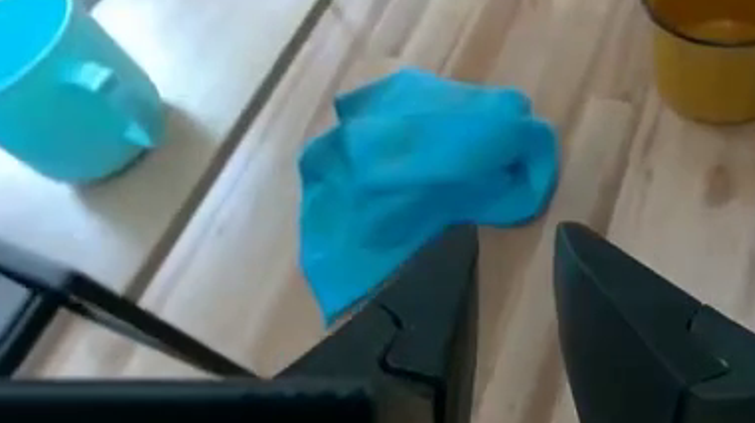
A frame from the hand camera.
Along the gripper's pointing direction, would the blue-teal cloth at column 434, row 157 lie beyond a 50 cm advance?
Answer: No.
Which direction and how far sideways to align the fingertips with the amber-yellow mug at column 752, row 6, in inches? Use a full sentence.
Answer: Measured left/right from the fingertips, the amber-yellow mug at column 752, row 6 sits 7.7 in to the right.
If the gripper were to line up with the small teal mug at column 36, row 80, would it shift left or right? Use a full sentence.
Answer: With the gripper as reference, the small teal mug at column 36, row 80 sits to the left.
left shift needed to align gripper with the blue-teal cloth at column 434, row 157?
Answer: Yes.
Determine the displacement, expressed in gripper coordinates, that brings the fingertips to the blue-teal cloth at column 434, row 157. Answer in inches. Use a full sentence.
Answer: It's 1.4 in to the left, 4.3 in down and 12.8 in forward.
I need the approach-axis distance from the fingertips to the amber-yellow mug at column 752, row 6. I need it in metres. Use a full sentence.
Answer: Along the gripper's pointing direction, the amber-yellow mug at column 752, row 6 lies ahead of the fingertips by 0.375 m.
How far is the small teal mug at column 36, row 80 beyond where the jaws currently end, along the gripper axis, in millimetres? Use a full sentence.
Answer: Measured along the approach axis, the fingertips are short of the small teal mug at column 36, row 80 by 203 mm.
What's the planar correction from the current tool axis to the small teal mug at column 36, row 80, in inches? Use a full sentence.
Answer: The gripper should go 8.6 in to the left and 0.9 in down.
